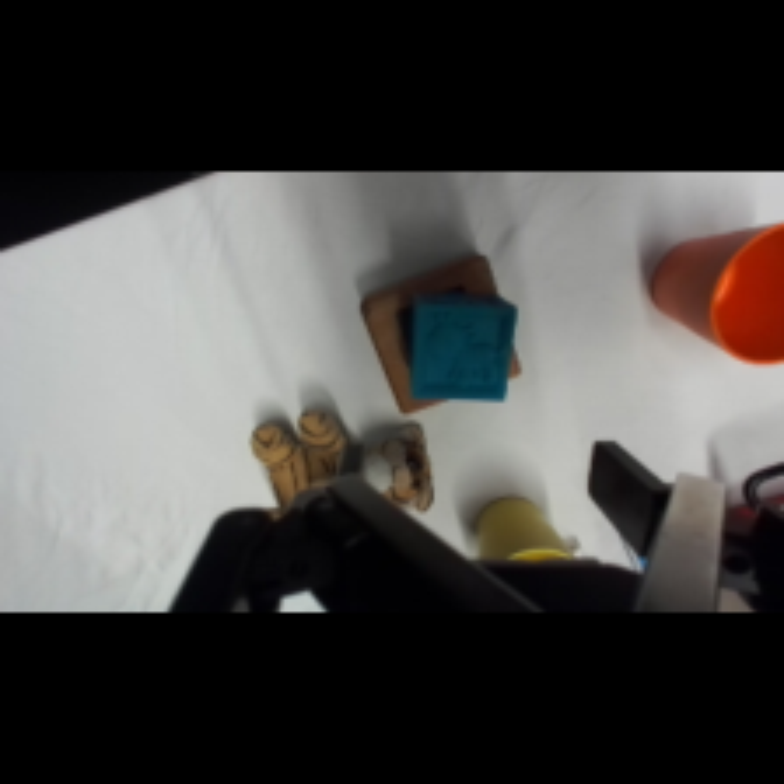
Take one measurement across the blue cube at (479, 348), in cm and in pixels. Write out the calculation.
Real size ≈ 5.5 cm
Edges: (416, 345), (514, 350)
Size in the image = √((514 − 416)² + (350 − 345)²) = 98 px
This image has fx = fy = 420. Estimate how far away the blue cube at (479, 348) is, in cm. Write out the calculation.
Distance from the camera = focal length × real size / size in the image = 420 × 5.5 / 98 = 23.6 cm
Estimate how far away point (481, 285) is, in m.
0.268
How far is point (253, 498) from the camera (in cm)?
36.5
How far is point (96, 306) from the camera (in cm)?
31.3
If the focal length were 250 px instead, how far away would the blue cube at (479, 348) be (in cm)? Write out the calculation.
Distance from the camera = focal length × real size / size in the image = 250 × 5.5 / 98 = 14.0 cm
